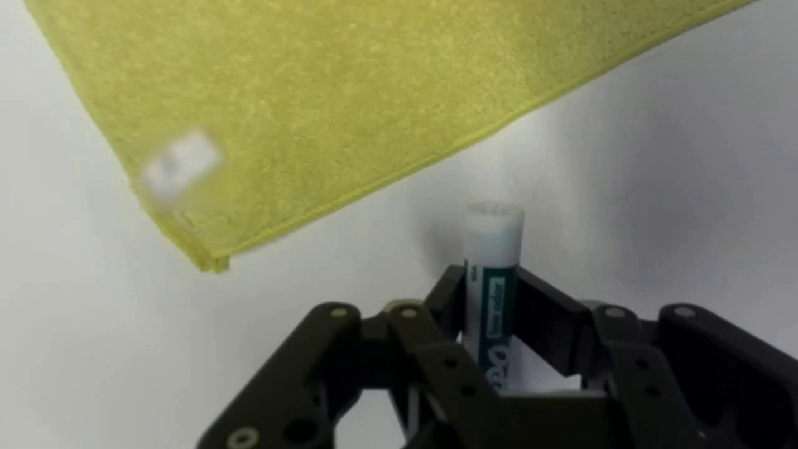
(1) What's the minimum gripper opening that fits around the white tag? [centimetres]
Solution: The real width of the white tag is roughly 2.2 cm.
(2) Tell me: the marker or the worktop, which is nearer the camera?
Solution: Of the marker and the worktop, nearest the camera position is the marker.
(3) How far are the worktop at x=624, y=205 and the towel at x=312, y=113 from each other? [centimetres]
Solution: In the real scene, the worktop and the towel are separated by 14.9 cm, point to point.
(4) distance from camera to the white tag? [centimetres]
Solution: From the viewpoint of this photo, the white tag is 19.9 cm away.
